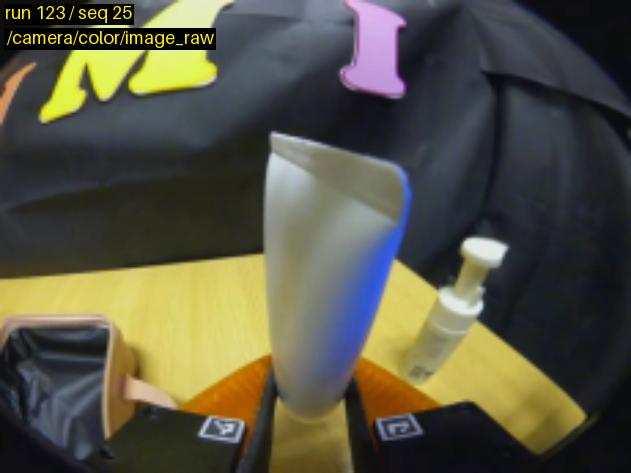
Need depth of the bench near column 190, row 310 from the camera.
About 11.6 inches

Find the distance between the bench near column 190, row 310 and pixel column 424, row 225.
About 21.3 inches

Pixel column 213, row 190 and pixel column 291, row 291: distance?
About 14.1 inches

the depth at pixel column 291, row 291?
About 2.7 inches

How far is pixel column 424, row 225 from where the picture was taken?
About 22.5 inches

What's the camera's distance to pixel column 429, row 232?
About 23.0 inches

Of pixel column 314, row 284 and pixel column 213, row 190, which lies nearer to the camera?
Pixel column 314, row 284

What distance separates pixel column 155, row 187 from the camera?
About 12.9 inches

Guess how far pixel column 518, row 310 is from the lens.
About 19.1 inches

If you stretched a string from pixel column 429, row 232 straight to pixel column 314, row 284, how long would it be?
About 23.6 inches

